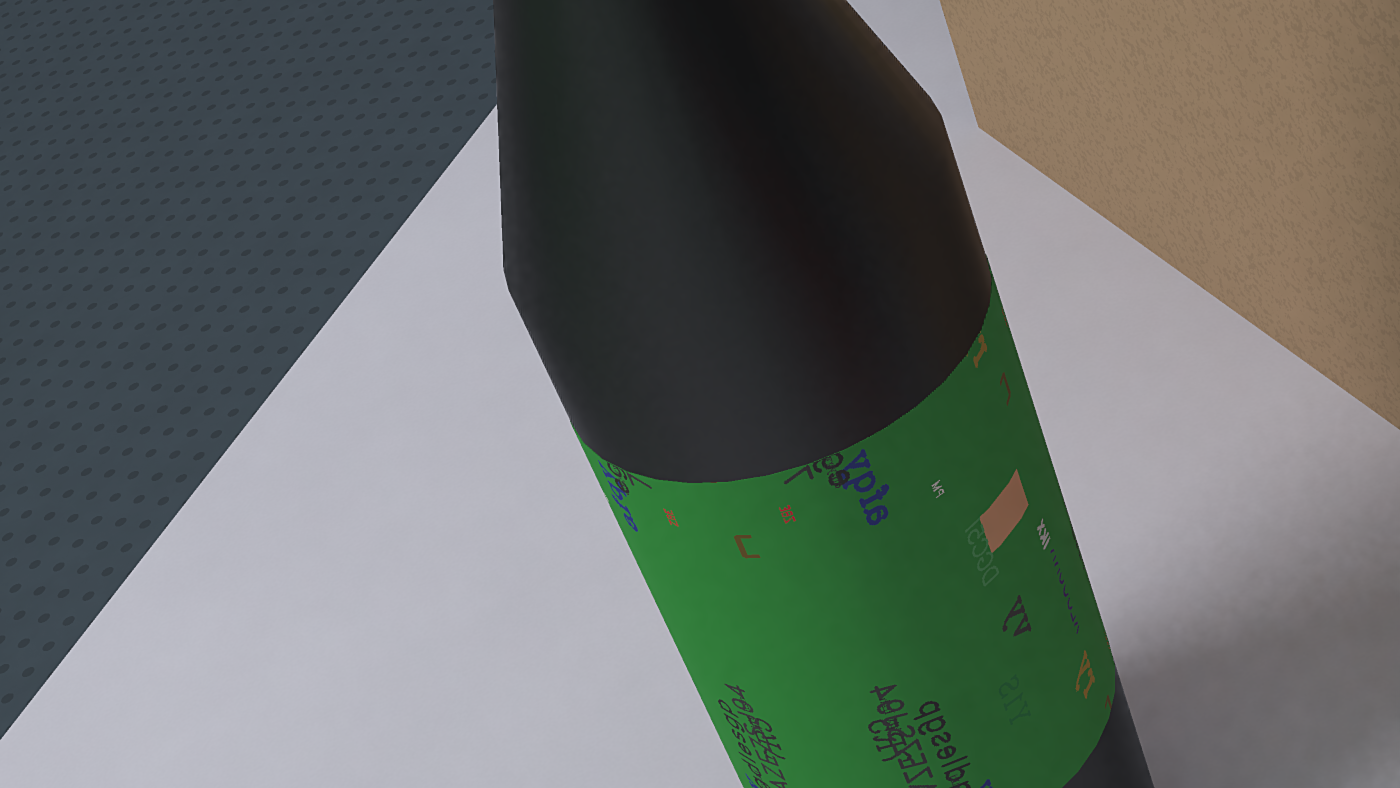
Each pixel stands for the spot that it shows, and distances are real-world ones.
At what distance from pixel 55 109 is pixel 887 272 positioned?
97.66 inches

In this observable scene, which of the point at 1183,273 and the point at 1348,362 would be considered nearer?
the point at 1348,362

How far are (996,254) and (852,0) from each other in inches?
5.24

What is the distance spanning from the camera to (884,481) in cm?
29.4

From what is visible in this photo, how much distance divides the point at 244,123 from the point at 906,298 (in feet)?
7.324

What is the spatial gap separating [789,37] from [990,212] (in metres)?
0.255

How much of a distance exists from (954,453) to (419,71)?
2.155 meters

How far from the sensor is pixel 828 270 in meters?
0.277

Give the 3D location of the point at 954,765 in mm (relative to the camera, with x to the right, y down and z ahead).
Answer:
(35, 52, 324)

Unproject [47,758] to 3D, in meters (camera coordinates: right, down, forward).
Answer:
(-0.135, 0.075, 0.483)

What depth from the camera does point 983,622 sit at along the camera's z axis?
1.028ft

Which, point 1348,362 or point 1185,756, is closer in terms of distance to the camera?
point 1185,756

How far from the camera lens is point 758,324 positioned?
27.7 cm

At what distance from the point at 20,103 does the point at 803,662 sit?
2.516m

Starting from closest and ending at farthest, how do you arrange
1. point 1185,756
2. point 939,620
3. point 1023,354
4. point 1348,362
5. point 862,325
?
1. point 862,325
2. point 939,620
3. point 1185,756
4. point 1348,362
5. point 1023,354

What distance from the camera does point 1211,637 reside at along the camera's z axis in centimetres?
40.3

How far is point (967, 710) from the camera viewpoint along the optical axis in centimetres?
31.9

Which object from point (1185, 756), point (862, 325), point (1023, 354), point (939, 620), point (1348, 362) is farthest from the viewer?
point (1023, 354)

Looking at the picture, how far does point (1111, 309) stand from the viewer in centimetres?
48.2

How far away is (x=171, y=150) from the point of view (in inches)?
96.46

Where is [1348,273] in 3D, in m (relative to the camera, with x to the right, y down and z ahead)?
(0.115, -0.021, 0.413)

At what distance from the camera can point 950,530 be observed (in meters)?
0.303

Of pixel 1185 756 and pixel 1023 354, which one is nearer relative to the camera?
pixel 1185 756
